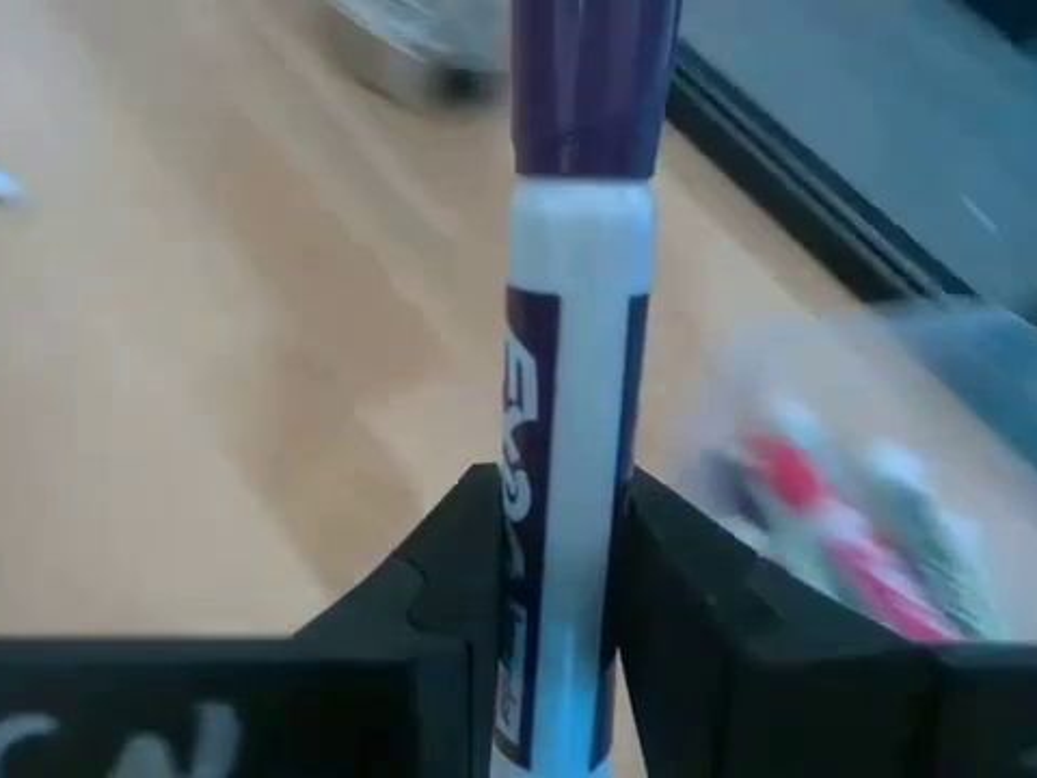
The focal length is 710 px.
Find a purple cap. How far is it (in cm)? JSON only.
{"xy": [593, 87], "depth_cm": 7.0}
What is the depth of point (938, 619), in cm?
22.6
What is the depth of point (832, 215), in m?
0.358
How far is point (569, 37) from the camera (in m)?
0.069
